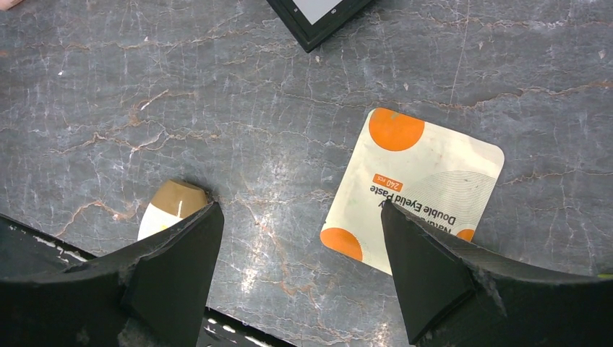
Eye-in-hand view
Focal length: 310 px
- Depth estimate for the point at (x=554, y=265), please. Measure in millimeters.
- 205 mm
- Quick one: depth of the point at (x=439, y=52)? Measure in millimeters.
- 228 mm
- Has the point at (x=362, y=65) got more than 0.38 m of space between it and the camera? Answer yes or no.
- no
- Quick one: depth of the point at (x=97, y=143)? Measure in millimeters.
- 302 mm
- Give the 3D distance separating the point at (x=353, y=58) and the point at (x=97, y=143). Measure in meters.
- 0.253 m
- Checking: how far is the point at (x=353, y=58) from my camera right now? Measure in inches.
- 9.6 in
